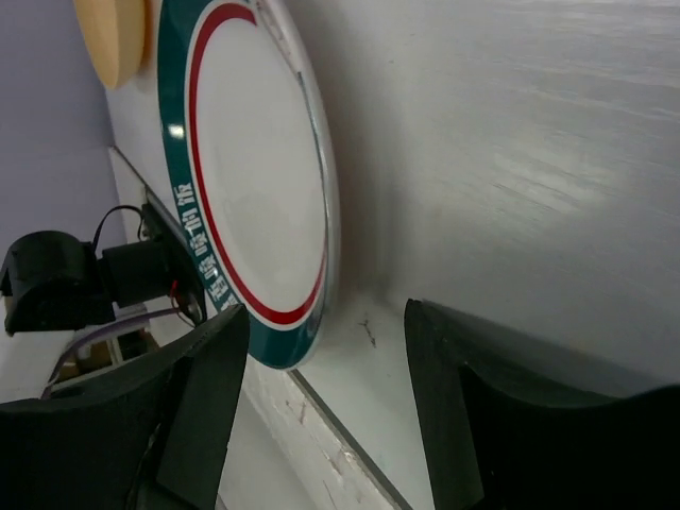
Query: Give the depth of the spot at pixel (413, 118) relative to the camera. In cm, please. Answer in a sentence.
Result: Relative to the camera, the spot at pixel (413, 118) sits at a depth of 12.7 cm.
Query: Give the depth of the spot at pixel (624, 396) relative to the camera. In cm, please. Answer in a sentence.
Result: Relative to the camera, the spot at pixel (624, 396) sits at a depth of 9.6 cm.
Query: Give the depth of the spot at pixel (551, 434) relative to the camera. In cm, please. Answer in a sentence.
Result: Relative to the camera, the spot at pixel (551, 434) sits at a depth of 4.7 cm.
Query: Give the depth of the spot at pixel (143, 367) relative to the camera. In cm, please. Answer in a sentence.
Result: Relative to the camera, the spot at pixel (143, 367) sits at a depth of 9.1 cm.
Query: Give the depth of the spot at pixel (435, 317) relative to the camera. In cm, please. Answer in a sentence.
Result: Relative to the camera, the spot at pixel (435, 317) sits at a depth of 12.9 cm.
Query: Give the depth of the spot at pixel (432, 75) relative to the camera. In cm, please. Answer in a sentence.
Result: Relative to the camera, the spot at pixel (432, 75) sits at a depth of 11.7 cm.
